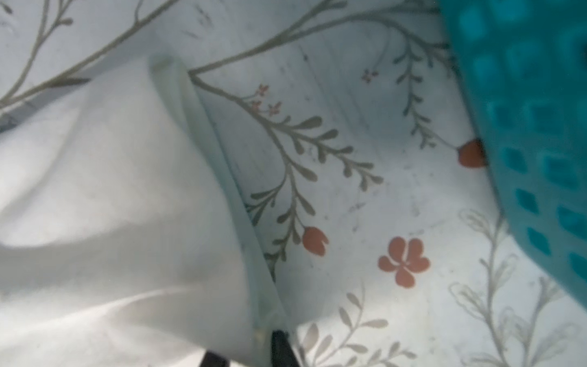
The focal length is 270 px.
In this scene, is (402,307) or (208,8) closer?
(208,8)

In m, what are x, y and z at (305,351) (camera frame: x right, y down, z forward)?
(0.004, 0.059, 0.104)

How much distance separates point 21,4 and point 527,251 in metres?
0.176

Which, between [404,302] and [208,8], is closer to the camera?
[208,8]

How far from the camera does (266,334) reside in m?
0.092

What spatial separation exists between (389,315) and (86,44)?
0.135 m

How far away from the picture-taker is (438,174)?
0.320ft

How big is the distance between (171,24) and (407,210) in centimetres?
9.6

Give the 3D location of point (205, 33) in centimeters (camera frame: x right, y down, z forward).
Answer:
(-2.8, -4.4, 8.4)

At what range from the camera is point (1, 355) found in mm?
86

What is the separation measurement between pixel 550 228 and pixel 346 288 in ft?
0.184

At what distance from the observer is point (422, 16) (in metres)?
0.090

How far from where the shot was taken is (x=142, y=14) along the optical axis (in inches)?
3.20

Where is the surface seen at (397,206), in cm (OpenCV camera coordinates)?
(3.4, 0.7, 9.8)

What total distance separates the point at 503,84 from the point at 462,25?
0.019 meters

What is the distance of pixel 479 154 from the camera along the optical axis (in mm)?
98

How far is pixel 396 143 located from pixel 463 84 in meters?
0.024

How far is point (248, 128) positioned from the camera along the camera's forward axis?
90mm

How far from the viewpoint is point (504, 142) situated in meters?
0.084

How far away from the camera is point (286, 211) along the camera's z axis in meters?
0.095
